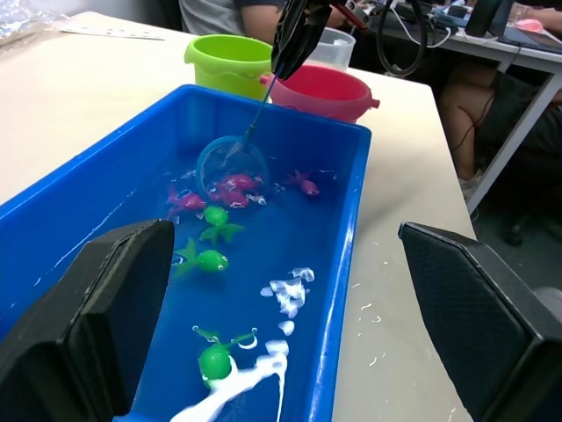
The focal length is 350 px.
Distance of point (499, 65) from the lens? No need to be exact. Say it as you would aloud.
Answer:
one hundred ten centimetres
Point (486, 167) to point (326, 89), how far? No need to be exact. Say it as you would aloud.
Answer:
one hundred fourteen centimetres
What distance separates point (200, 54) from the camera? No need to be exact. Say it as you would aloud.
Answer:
thirty-five centimetres
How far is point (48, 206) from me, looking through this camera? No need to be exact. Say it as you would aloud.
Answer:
twenty centimetres
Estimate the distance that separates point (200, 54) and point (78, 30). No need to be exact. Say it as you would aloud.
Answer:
forty-three centimetres
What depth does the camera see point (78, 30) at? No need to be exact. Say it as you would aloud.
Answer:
sixty-three centimetres
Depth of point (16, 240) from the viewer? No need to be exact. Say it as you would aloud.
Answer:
nineteen centimetres
